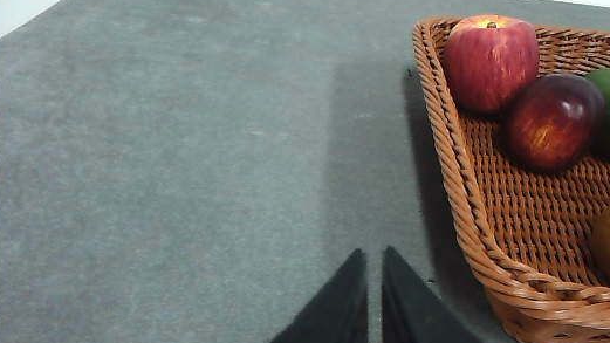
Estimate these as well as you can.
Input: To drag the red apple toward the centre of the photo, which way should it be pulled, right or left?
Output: Left
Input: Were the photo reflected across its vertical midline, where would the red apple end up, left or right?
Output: Left
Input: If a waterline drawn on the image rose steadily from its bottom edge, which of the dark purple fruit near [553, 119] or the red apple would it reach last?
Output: The red apple
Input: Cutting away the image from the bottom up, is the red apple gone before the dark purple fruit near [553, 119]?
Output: No
